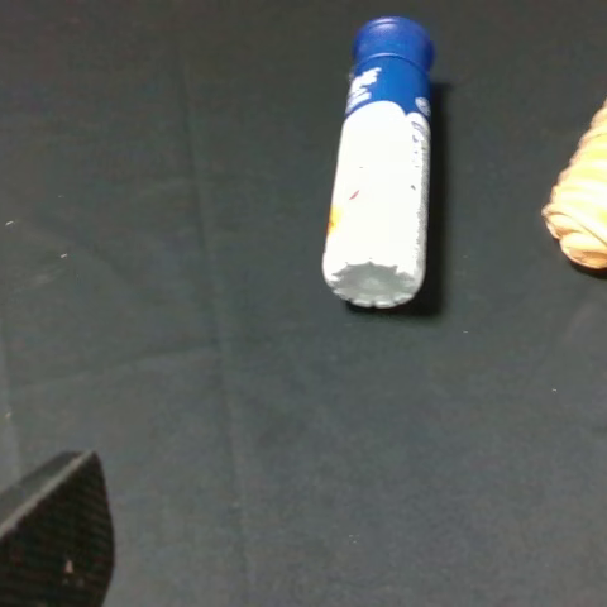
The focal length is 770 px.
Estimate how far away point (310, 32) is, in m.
0.526
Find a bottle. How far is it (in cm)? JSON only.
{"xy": [373, 259], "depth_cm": 37.0}
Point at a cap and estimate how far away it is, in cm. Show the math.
Pixel: (385, 37)
Endpoints: (356, 38), (433, 46)
Size in pixels = sqrt((433 - 356)^2 + (46 - 38)^2) = 77 px
Actual size ≈ 4.6 cm
Depth = focal length * actual size / size in pixels = 770 * 4.6 / 77 = 46.0 cm
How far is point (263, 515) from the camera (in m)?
0.350
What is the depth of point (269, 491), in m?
0.356
